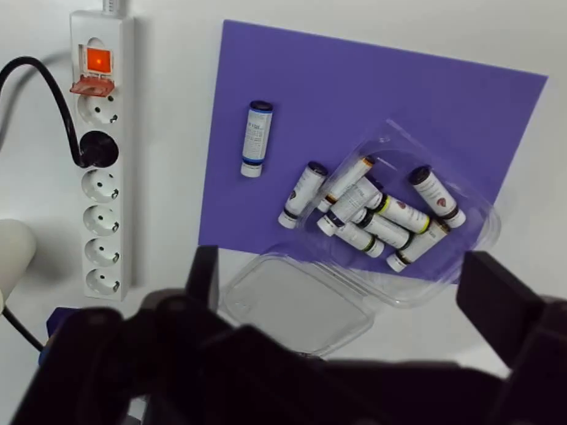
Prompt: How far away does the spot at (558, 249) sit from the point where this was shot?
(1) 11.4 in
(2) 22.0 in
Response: (2)

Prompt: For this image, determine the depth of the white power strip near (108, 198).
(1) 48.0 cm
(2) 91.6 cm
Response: (1)

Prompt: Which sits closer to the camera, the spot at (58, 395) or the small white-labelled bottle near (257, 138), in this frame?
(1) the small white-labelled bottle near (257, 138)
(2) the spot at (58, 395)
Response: (2)

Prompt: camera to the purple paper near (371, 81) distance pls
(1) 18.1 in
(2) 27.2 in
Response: (1)

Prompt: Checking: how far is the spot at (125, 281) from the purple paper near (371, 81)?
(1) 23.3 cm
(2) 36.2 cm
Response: (2)

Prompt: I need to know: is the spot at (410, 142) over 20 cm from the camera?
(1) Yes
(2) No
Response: (1)

